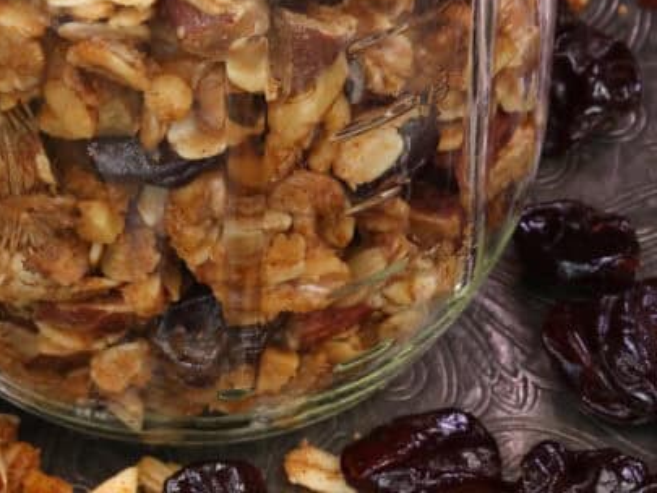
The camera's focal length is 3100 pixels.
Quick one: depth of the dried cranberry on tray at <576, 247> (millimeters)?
The depth is 398 mm.
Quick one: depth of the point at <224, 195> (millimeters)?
The depth is 342 mm.
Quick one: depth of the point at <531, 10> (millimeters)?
The depth is 359 mm.
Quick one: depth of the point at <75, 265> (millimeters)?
The depth is 347 mm.
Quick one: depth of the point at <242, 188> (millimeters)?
The depth is 341 mm.
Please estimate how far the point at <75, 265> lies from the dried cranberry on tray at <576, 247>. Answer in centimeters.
The distance is about 8.1 cm.
